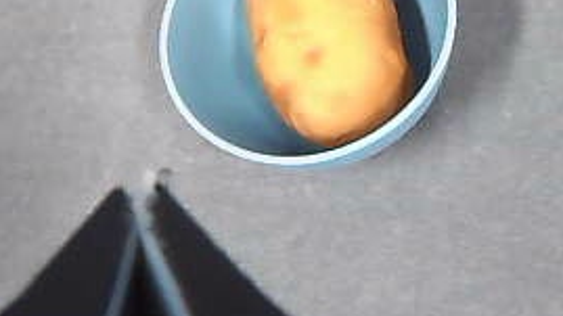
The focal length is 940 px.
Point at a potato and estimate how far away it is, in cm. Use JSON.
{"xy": [323, 17], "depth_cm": 37.1}
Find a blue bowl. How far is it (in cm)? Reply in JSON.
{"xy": [206, 59], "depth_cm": 41.4}
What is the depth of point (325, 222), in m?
0.397
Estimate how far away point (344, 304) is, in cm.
38.0
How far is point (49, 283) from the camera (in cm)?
9.9
